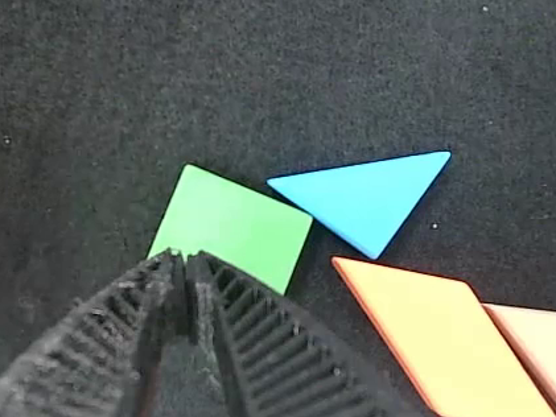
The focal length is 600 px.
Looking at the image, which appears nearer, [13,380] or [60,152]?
[13,380]

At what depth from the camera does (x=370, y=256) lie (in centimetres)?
16.0

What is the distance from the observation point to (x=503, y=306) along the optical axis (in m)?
0.171

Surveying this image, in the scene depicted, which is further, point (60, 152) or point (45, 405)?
point (60, 152)

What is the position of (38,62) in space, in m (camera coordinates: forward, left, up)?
(0.159, 0.065, 0.040)

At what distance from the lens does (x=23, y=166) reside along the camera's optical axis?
155 millimetres

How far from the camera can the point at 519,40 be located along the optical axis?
184 mm

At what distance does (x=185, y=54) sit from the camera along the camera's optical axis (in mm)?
169

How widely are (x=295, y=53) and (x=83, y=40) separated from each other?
0.060 m

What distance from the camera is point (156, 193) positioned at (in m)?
0.161

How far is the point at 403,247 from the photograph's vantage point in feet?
0.565

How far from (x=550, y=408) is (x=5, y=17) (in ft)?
0.601

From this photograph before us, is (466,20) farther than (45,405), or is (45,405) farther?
(466,20)

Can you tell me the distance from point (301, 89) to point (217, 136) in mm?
29

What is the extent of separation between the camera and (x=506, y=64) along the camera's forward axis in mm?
183

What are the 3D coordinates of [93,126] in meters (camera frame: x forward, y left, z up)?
(0.159, 0.050, 0.022)

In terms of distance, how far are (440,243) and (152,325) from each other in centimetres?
9.7

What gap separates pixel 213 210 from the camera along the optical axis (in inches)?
5.93

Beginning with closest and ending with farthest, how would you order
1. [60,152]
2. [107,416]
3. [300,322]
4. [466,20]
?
1. [107,416]
2. [300,322]
3. [60,152]
4. [466,20]

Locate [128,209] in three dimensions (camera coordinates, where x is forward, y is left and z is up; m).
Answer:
(0.158, 0.040, 0.000)

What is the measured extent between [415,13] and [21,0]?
0.114 metres

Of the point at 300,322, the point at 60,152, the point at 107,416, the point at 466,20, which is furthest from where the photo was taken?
the point at 466,20
